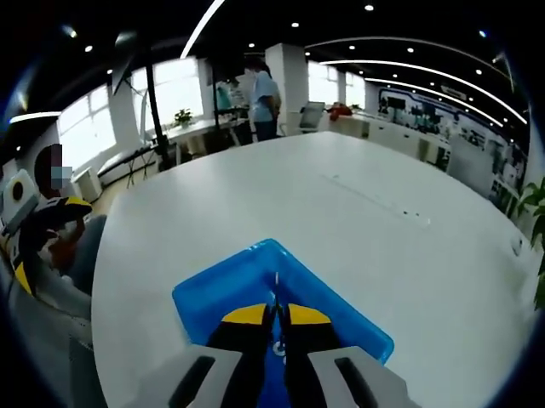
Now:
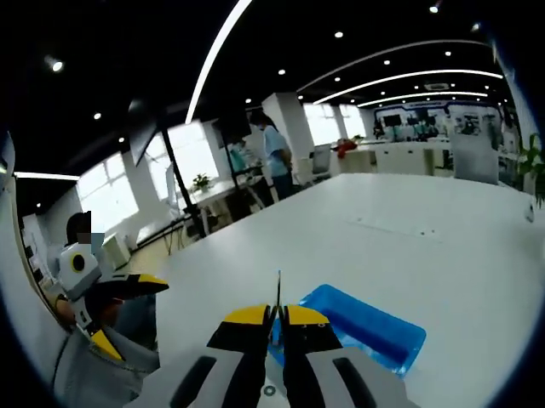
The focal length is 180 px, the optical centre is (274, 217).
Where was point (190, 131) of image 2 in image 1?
[182, 66]
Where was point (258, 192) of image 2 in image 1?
[238, 135]
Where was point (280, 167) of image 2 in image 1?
[265, 113]
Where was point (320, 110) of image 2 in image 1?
[324, 72]
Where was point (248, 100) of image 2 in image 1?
[251, 45]
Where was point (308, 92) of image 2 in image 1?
[317, 51]
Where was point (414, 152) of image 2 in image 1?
[410, 138]
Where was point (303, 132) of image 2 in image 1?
[301, 87]
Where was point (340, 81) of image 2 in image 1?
[354, 50]
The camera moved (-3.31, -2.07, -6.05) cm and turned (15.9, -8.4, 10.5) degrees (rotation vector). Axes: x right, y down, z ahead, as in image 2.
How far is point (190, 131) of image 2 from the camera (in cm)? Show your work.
In image 1: (182, 66)
Lens distortion: too large to triangulate
Estimated depth: about 377.7 cm
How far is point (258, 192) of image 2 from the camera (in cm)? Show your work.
In image 1: (238, 135)
Lens distortion: too large to triangulate
Estimated depth: about 245.0 cm
